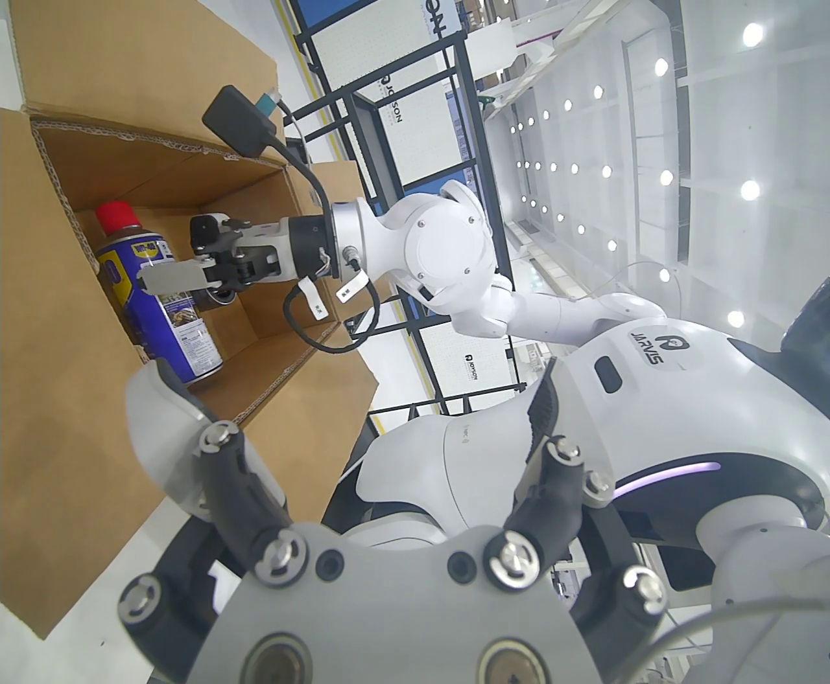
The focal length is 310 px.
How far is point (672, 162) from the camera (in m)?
3.785
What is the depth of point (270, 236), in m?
0.252
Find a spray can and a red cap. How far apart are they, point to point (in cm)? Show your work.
Spray can: pixel (165, 324), depth ≈ 30.6 cm
Red cap: pixel (117, 214), depth ≈ 28.8 cm
Gap in the image plane ≈ 11.5 cm
Depth gap = 30.6 - 28.8 = 1.8 cm
Straight-line distance = sqrt(gap in the image plane^2 + depth gap^2) = sqrt(11.5^2 + 1.8^2) = 11.6 cm
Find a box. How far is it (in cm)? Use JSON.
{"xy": [76, 492], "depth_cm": 12.9}
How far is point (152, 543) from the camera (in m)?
0.298
